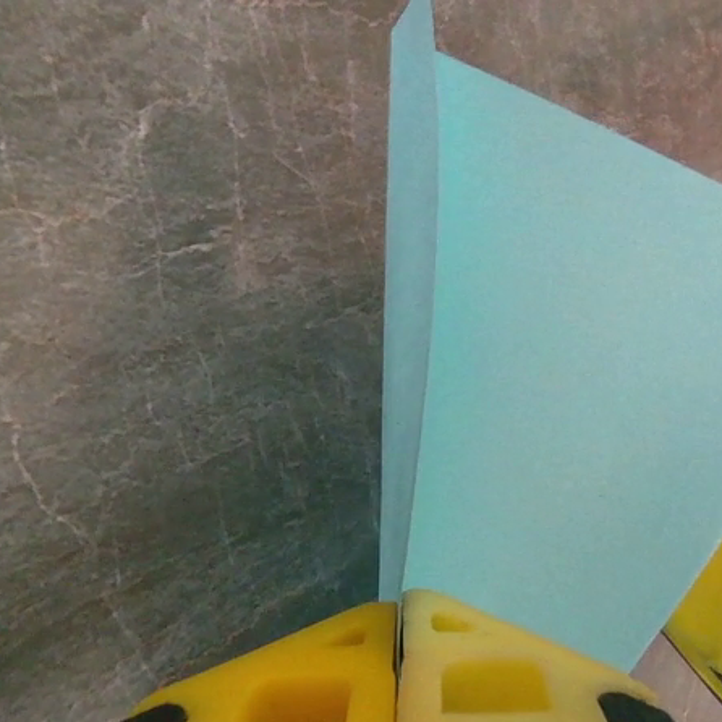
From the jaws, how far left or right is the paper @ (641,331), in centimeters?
Right: 5.1 centimetres

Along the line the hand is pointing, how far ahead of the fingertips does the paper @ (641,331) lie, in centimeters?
6.4 centimetres

